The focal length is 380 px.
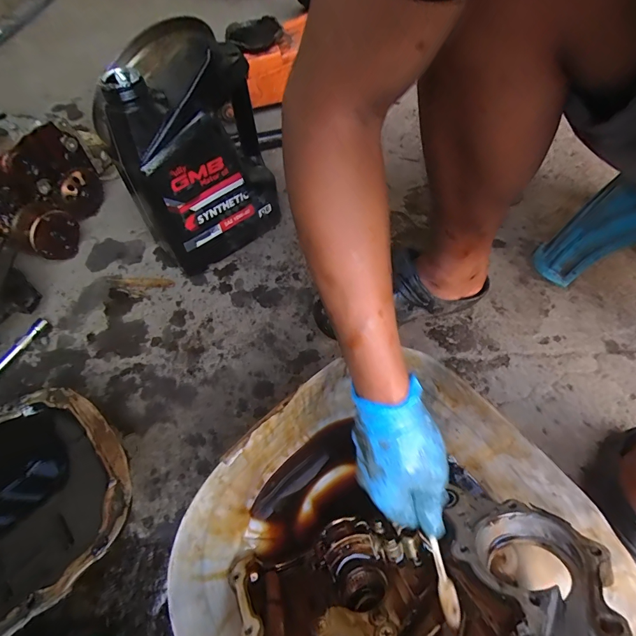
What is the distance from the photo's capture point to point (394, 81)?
0.24 m

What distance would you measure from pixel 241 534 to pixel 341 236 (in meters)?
0.33

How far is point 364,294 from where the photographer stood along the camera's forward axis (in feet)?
0.96

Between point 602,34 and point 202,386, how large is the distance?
51.6 centimetres

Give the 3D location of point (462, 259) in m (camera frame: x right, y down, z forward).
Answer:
(0.180, -0.073, 0.477)

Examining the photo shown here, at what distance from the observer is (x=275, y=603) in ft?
1.13

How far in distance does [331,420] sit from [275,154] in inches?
23.40

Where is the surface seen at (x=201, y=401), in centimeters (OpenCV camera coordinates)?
(-15.6, 11.2, 51.5)

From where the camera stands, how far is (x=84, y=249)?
66.2cm

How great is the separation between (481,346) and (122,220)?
2.044 feet

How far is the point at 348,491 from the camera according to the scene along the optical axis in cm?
44.7

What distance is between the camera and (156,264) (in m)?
0.63

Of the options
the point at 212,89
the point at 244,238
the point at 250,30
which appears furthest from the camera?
the point at 250,30

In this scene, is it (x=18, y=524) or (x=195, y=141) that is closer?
(x=18, y=524)

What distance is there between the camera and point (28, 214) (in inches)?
22.91

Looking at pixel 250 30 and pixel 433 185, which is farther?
pixel 250 30

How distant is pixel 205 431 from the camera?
1.595ft

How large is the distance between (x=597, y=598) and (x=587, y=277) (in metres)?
0.49

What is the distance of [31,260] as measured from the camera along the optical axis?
599mm

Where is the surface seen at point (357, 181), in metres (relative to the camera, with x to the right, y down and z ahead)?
(0.028, -0.097, 0.275)

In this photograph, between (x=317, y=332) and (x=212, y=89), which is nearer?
(x=212, y=89)

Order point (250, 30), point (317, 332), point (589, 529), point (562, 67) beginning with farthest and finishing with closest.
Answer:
point (250, 30) > point (317, 332) > point (589, 529) > point (562, 67)

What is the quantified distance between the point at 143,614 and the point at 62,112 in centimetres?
99.6
